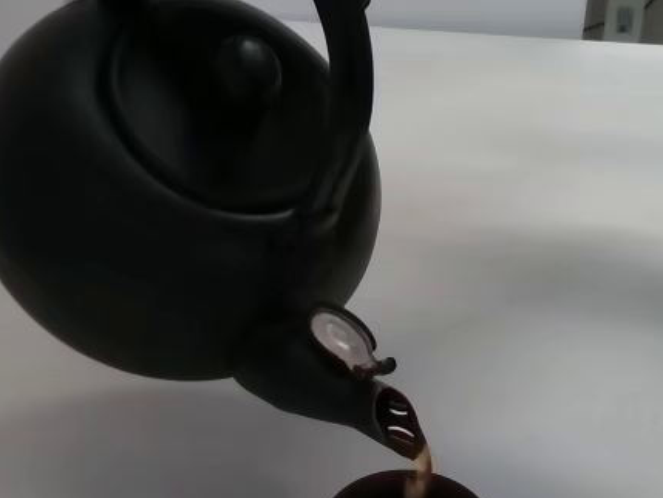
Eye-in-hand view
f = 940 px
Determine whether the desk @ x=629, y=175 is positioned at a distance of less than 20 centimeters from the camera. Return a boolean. false
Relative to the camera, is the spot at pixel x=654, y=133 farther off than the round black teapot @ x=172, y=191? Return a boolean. true
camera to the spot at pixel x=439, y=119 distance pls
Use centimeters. Its depth is about 64.8 centimeters.
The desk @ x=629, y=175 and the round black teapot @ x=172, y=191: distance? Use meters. Straight line: 0.374 meters.
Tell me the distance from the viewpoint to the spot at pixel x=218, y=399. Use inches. Maybe 14.9 inches.
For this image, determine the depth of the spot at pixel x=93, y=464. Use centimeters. Depth: 34.6 centimeters.
